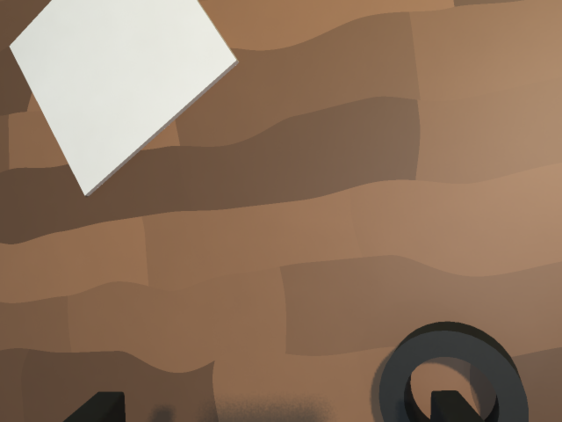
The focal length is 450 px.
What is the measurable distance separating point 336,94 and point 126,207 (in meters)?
0.124

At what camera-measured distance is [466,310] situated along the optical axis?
17.0 cm

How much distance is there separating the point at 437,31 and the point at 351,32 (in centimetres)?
3.7

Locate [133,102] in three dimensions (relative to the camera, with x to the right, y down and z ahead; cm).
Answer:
(-7.6, -5.6, 23.8)

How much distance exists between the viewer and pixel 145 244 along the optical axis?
9.18 inches

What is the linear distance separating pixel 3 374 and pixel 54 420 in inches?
1.76

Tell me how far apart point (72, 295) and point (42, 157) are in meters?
0.081

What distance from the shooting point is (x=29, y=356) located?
26.0 cm

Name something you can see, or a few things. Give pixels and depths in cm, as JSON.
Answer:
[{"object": "tile", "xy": [118, 75], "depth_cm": 24.3}]

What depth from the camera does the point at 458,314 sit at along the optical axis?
0.561 feet

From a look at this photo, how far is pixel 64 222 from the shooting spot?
0.256m

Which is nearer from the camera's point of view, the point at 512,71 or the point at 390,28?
the point at 512,71

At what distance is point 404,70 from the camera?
185 millimetres

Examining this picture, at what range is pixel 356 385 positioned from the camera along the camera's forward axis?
0.186 m

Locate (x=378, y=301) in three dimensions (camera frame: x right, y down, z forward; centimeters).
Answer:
(4.1, 3.7, 18.4)

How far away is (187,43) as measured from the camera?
0.744ft

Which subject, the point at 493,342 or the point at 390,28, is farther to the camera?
the point at 390,28
